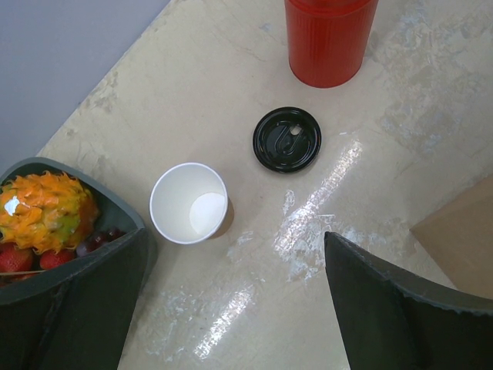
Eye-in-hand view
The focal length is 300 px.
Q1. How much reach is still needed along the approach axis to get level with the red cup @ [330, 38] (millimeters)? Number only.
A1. 264

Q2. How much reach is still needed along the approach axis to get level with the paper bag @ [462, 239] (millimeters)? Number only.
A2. 62

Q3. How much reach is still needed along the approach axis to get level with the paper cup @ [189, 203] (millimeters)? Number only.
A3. 170

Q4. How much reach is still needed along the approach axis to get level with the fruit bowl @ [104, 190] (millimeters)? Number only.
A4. 166

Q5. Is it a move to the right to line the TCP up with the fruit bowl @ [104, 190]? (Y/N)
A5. N

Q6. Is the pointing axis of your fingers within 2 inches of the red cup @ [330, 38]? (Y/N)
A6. N

